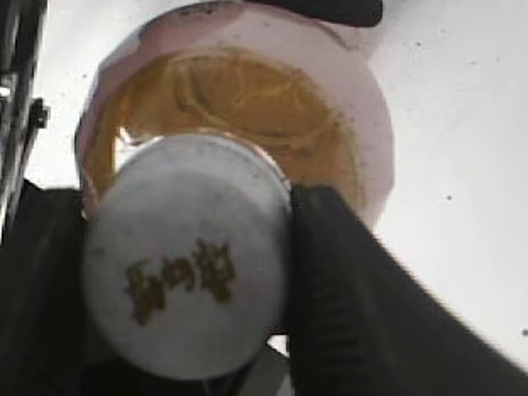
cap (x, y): x=185, y=276
